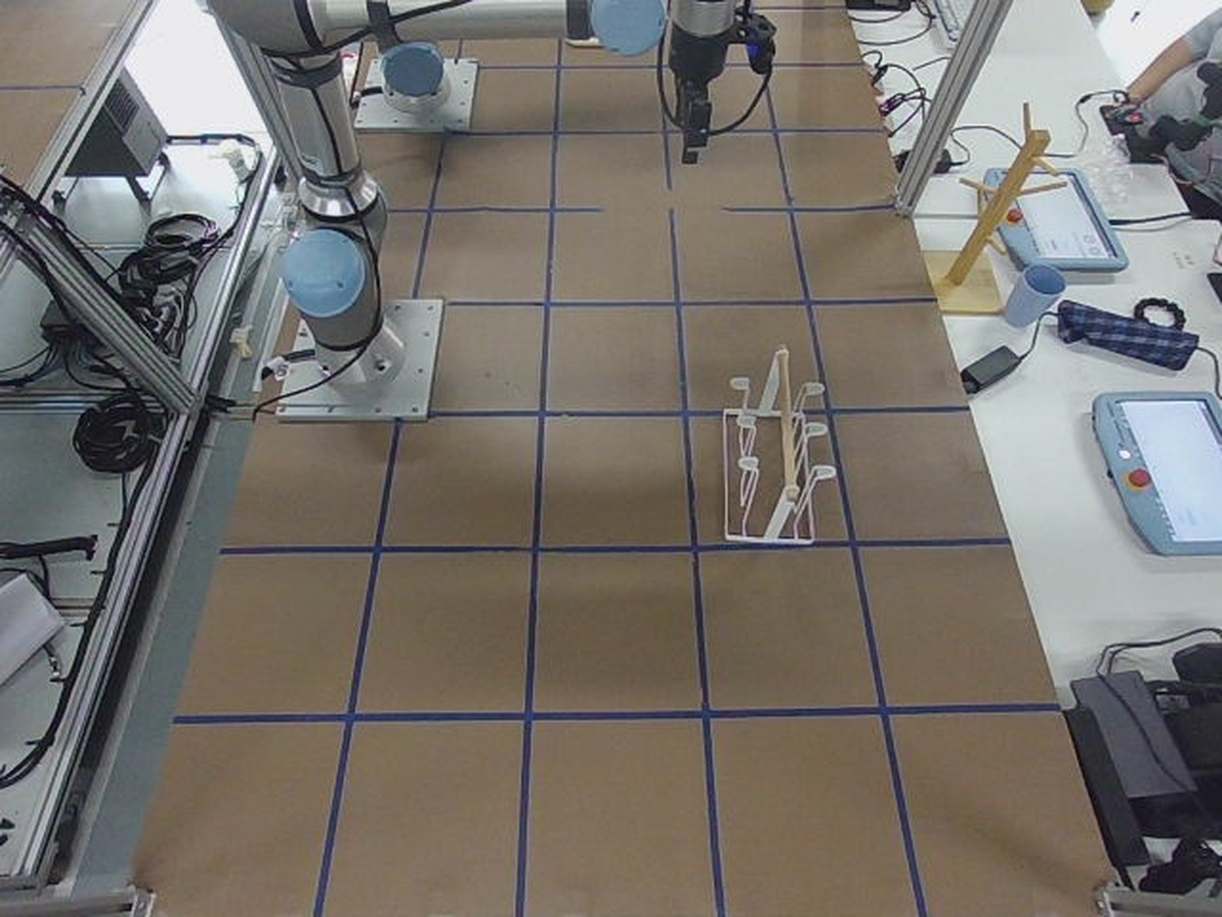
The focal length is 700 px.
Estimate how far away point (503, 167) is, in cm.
149.1
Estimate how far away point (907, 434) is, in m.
1.153
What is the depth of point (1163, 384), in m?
1.264
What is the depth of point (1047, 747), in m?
0.917
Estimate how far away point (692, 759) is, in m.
0.916
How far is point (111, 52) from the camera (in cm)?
166.3
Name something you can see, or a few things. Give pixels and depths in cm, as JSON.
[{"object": "black power adapter", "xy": [1001, 360], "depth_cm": 130.1}, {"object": "blue cup on desk", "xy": [1039, 285], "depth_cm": 130.5}, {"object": "white wire cup rack", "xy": [770, 478], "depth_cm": 111.4}, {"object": "blue plaid pouch", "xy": [1156, 333], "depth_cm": 129.6}, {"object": "wooden mug tree", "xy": [965, 279], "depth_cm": 139.8}]
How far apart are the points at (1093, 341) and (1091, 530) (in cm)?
39.9
